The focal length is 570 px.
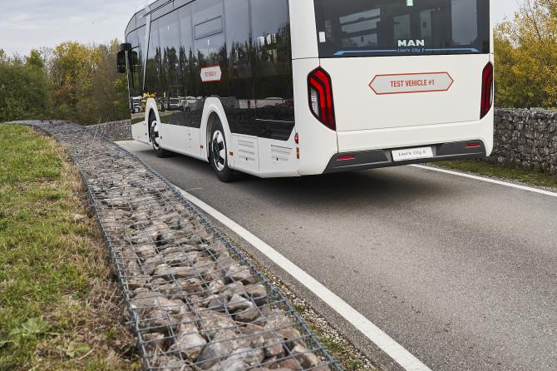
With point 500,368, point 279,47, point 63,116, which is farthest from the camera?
point 63,116

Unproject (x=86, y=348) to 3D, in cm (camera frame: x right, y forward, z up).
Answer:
(-108, 341, -92)

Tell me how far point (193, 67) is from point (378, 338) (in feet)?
26.5

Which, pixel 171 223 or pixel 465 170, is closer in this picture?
pixel 171 223

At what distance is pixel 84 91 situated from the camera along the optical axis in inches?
2804

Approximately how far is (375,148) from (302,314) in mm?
3279

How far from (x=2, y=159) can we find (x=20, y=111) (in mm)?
42155

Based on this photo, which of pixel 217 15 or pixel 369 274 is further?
pixel 217 15

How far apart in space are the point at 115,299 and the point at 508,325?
9.15 ft

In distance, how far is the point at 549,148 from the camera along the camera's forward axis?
9364mm

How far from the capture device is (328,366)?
10.0 ft

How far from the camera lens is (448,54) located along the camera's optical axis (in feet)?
23.7

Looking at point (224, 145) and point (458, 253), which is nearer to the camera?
point (458, 253)

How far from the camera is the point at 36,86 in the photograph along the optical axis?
5174cm

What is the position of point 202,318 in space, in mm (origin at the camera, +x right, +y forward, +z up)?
(-460, 3615, -813)

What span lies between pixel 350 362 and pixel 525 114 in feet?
25.7

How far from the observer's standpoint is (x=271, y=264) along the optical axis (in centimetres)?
559

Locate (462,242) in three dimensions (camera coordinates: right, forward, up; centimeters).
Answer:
(194, 586, -60)

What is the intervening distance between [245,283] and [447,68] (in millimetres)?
4507

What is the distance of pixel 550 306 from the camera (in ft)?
13.8

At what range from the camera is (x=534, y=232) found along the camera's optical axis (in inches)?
238

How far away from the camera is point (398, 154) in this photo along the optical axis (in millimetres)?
7180

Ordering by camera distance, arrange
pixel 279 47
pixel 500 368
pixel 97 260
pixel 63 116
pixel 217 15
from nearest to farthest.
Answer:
pixel 500 368
pixel 97 260
pixel 279 47
pixel 217 15
pixel 63 116
